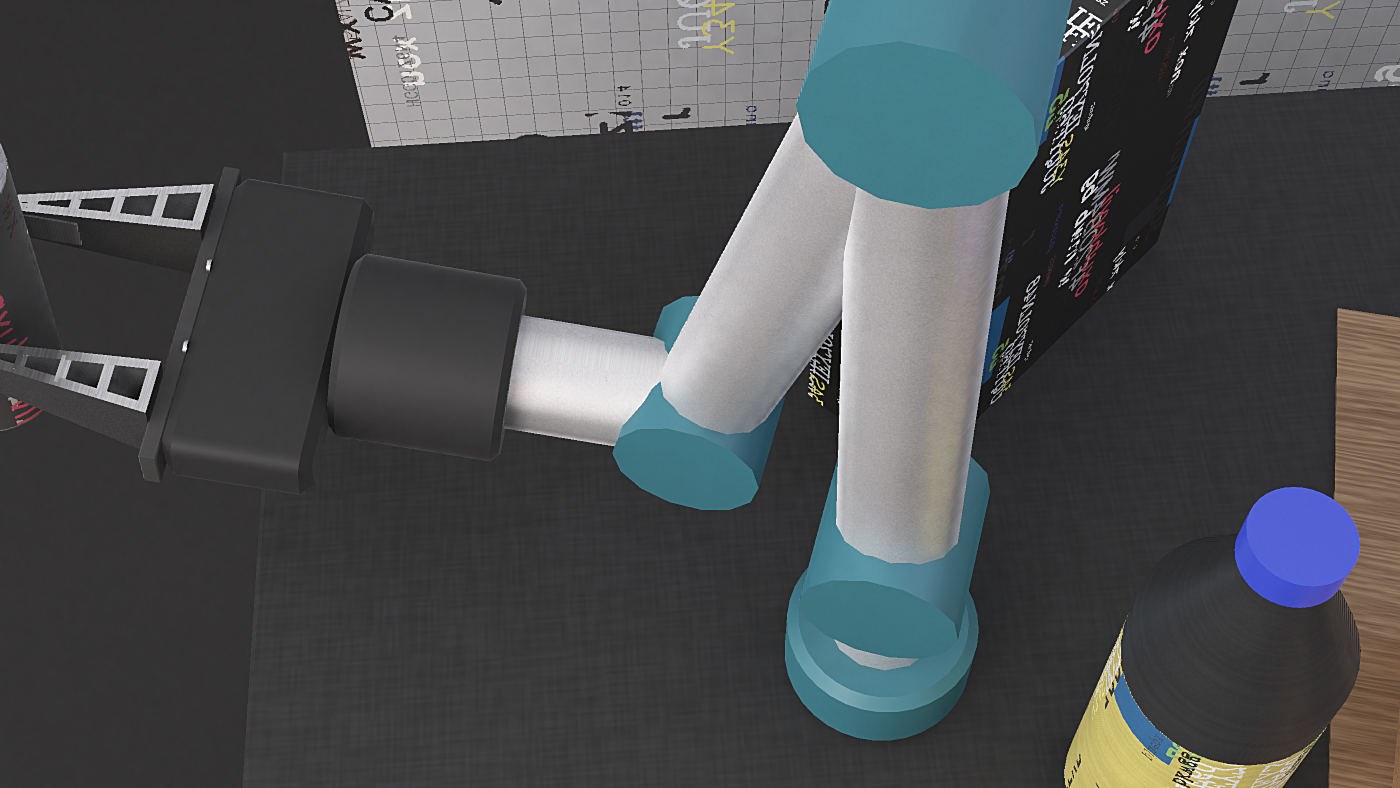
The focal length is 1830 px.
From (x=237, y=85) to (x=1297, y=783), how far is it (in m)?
1.563

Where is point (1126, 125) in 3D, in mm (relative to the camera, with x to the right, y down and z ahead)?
(154, -97, 662)

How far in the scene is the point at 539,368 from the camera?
25.01 inches

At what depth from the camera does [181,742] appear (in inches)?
62.06

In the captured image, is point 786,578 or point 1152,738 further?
point 786,578

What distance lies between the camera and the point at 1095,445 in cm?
74.4

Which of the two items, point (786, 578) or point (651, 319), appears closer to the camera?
point (786, 578)

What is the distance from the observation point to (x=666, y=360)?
63.8 cm

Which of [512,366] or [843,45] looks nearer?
[843,45]

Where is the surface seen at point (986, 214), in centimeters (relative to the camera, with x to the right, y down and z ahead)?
(6.9, -4.3, 44.2)

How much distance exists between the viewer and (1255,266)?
79.1 cm

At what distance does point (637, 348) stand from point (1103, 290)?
9.33 inches

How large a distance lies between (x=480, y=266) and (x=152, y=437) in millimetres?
214

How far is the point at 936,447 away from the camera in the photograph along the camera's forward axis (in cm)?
52.7

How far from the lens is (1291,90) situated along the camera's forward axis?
3.970ft

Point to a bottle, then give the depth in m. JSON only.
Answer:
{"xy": [1228, 656], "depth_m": 0.516}

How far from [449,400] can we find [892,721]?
19.6 cm

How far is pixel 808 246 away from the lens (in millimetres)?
482
